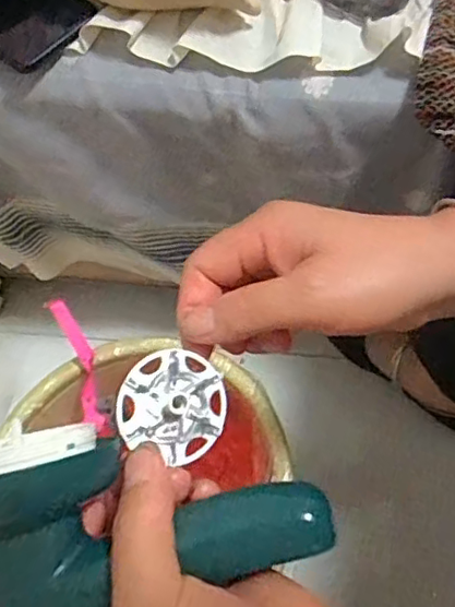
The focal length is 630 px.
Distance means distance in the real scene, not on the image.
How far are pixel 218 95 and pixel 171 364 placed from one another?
23.5 cm

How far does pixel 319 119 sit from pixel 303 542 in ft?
0.953

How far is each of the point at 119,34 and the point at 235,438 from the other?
317 millimetres

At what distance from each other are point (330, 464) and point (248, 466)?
34.4 centimetres

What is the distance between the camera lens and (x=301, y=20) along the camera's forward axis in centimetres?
43.6

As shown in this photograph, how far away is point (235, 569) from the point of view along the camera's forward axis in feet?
0.859

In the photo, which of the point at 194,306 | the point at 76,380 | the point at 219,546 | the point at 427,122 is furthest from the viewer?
the point at 76,380

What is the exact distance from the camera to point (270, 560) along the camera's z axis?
0.868ft

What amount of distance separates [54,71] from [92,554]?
12.85 inches

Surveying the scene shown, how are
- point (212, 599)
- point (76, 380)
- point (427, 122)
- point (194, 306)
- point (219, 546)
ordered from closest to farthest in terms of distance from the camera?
point (212, 599)
point (219, 546)
point (194, 306)
point (427, 122)
point (76, 380)

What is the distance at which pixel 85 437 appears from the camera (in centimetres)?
26.3

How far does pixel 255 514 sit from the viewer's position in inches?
10.62

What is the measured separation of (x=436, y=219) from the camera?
0.930ft

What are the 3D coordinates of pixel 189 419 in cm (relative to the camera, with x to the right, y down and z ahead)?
(-1.4, 4.5, 28.4)

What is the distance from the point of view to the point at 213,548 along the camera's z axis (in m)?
0.264

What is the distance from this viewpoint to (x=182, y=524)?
0.268 m

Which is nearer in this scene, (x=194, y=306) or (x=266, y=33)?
(x=194, y=306)

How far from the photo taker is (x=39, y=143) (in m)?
0.502

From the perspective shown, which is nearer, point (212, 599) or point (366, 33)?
point (212, 599)

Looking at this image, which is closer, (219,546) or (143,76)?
(219,546)

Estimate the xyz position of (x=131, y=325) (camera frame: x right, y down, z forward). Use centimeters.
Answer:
(-11.4, 1.9, 81.6)

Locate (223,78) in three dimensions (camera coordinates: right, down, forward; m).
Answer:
(-0.004, -0.165, 0.438)
